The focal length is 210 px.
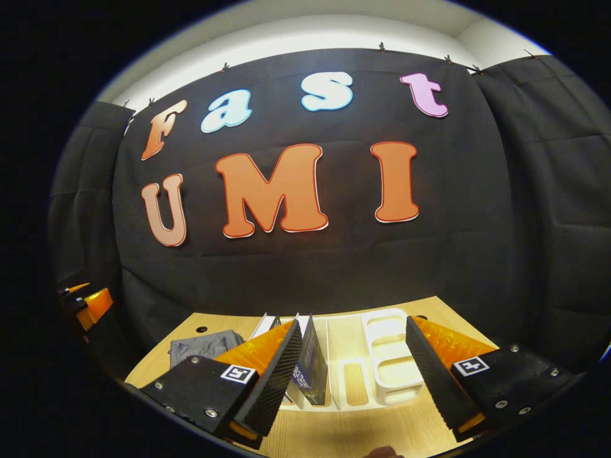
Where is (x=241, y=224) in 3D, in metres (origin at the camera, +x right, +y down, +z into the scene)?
(-0.217, -0.016, 0.664)

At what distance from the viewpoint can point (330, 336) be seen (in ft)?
1.450

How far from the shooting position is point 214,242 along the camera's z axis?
71.0cm

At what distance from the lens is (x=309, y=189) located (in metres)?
0.616

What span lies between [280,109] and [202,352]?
937 millimetres

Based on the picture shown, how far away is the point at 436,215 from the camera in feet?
1.973

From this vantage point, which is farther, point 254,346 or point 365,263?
point 365,263

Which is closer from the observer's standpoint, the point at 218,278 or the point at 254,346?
the point at 254,346

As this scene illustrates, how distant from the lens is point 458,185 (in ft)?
1.850

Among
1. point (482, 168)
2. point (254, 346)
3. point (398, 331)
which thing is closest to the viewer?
point (254, 346)

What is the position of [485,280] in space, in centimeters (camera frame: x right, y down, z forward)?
(78.4, 26.6, 61.3)

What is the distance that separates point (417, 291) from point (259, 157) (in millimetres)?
804

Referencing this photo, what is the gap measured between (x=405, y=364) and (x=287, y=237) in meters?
0.530

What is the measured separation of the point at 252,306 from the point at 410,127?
0.979 meters

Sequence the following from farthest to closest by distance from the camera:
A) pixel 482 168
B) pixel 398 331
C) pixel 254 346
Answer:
pixel 482 168
pixel 398 331
pixel 254 346

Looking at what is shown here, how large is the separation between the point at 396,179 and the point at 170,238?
3.001ft

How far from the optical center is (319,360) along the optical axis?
365 mm

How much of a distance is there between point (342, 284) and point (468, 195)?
2.005ft

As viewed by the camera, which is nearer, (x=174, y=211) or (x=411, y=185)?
(x=411, y=185)

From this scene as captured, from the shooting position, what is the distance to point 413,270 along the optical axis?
2.171 feet

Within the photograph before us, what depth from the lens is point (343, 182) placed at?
60.6 cm

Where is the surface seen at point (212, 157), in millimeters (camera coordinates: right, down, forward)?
(-341, -283, 632)

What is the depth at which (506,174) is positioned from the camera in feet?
1.652
